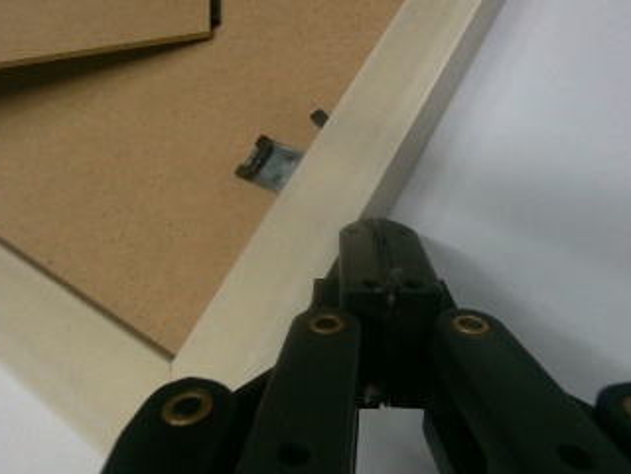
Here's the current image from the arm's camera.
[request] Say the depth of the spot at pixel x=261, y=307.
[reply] About 0.091 meters.
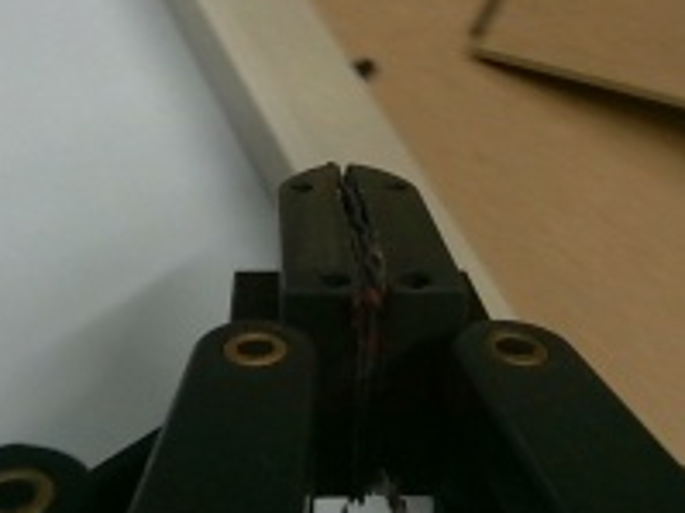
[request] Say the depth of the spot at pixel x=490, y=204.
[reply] About 0.166 meters.
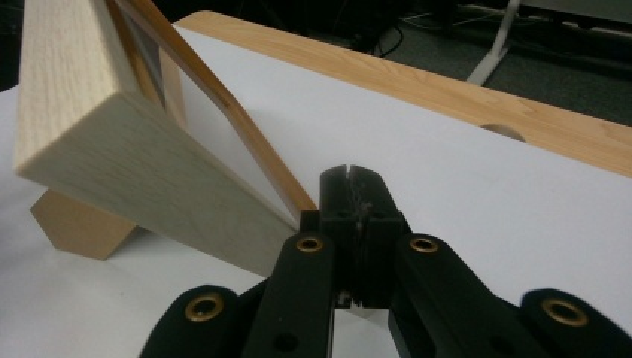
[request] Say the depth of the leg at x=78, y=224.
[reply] About 0.226 meters.
